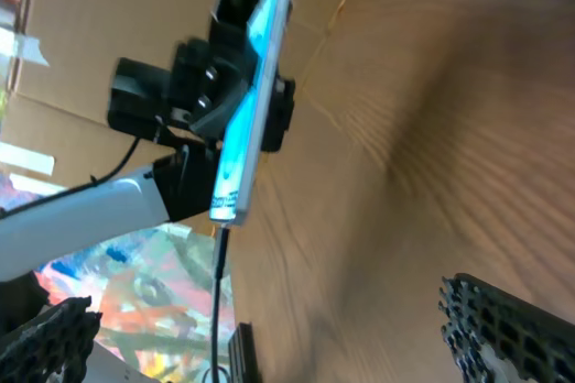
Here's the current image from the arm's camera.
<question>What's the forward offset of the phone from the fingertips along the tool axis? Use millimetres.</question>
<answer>Roughly 112 mm</answer>
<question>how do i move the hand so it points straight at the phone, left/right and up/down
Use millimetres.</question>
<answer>7 mm left / 13 mm up</answer>
